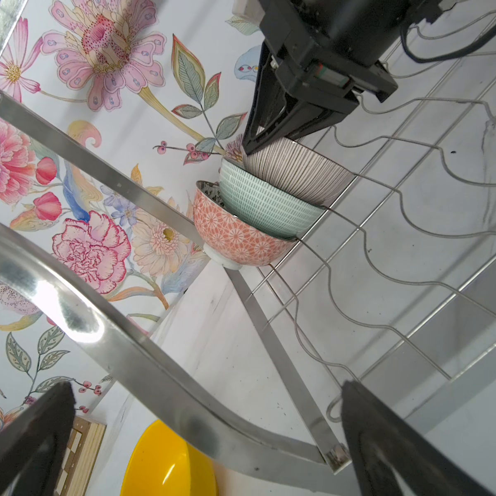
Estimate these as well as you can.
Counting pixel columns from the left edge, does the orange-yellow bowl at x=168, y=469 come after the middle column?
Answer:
no
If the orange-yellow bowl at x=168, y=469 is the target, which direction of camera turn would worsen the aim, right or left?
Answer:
right
